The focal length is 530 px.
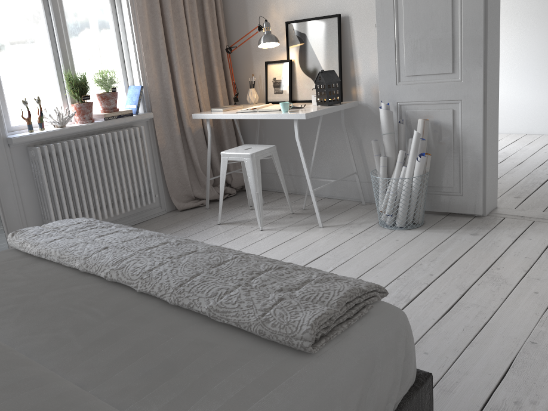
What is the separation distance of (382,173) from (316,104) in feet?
2.40

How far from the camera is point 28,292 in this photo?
61.4 inches

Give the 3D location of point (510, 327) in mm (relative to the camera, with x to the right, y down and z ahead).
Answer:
(965, 497, 2172)

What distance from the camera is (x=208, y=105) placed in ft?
14.3

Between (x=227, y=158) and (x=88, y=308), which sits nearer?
(x=88, y=308)

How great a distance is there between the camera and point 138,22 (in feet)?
12.9

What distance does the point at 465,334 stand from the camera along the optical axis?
2.15 meters

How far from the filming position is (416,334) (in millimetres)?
2187

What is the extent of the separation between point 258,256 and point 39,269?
0.74 metres

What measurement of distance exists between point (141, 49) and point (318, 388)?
3.45 meters

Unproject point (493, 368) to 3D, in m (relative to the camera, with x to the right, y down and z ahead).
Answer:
(0.79, 0.59, 1.92)

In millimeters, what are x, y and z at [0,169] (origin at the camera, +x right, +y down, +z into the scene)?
(-1699, -226, 3282)

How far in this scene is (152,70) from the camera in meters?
3.97

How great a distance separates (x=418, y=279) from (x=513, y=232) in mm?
875

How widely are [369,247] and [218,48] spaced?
2.25 m

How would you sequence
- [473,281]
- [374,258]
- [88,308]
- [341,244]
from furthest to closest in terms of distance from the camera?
[341,244] > [374,258] > [473,281] > [88,308]

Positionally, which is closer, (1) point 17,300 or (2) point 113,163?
(1) point 17,300

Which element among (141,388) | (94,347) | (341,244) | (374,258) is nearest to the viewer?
(141,388)

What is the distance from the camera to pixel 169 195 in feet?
14.2

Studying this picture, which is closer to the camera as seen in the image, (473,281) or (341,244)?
(473,281)

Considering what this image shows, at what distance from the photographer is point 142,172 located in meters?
4.01

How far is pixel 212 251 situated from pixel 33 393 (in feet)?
2.33

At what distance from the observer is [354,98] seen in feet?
12.7
